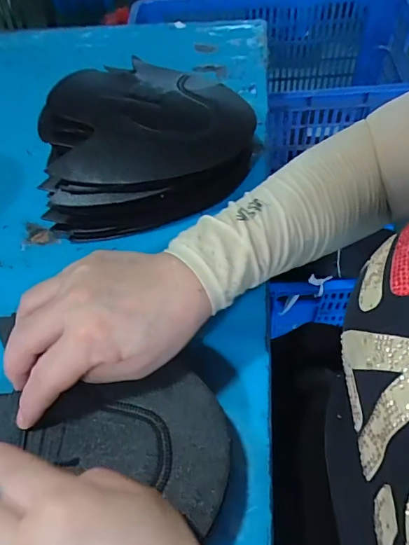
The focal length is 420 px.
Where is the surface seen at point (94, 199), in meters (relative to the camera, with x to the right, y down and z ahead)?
(-0.095, -0.063, 0.363)

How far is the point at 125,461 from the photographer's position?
0.242 metres

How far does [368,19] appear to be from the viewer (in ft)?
2.978

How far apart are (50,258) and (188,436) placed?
0.222 m

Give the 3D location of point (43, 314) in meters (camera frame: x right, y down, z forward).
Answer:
(-0.092, 0.024, 0.242)

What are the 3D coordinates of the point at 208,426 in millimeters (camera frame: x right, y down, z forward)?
(2, 91, 250)

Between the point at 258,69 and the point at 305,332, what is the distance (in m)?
0.350

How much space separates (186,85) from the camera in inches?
16.79

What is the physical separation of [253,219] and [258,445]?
0.150m

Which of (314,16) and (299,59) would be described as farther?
(299,59)

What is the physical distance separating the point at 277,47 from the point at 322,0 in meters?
0.141

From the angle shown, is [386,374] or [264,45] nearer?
[386,374]

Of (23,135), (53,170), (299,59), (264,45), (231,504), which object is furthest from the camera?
(299,59)

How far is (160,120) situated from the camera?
38.5 cm

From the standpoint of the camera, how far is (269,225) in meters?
0.275

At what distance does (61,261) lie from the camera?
388 millimetres

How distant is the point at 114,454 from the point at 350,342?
0.484ft

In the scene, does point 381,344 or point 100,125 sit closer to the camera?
point 381,344

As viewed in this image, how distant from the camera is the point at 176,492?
232mm

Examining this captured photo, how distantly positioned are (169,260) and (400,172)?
0.180 m

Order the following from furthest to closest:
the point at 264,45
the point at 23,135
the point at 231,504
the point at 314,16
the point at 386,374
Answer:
1. the point at 314,16
2. the point at 264,45
3. the point at 23,135
4. the point at 231,504
5. the point at 386,374

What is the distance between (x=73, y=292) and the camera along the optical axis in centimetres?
24.3

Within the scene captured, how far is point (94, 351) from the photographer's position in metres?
0.231
